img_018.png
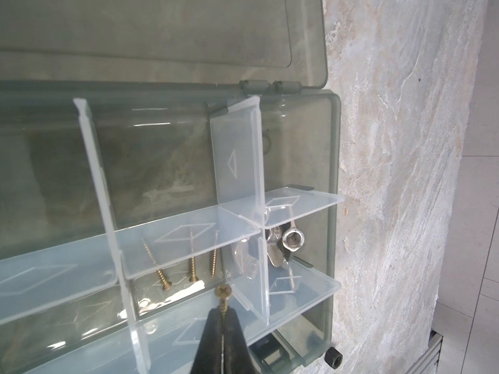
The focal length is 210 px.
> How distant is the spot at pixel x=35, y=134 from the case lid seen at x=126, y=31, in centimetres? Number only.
7.2
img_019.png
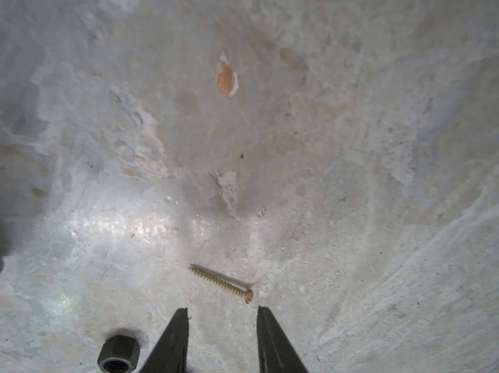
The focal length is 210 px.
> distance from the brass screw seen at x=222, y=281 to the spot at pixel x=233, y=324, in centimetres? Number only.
3.9
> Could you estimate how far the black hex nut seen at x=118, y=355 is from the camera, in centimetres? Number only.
11.0
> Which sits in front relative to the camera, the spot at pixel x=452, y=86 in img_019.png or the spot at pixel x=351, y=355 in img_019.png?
spot at pixel x=452, y=86 in img_019.png
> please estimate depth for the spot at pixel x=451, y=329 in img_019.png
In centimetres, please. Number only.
17.0
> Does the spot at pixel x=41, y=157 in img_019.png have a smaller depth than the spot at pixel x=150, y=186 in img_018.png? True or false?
True.
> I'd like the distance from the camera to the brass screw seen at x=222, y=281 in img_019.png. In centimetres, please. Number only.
11.2
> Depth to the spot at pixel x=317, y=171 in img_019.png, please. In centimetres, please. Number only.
9.7
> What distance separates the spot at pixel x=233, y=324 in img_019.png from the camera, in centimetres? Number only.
13.0
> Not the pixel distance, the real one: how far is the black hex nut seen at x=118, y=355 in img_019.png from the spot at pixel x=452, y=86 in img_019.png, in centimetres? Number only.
20.1
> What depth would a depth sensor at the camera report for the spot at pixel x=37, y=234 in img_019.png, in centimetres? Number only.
8.3
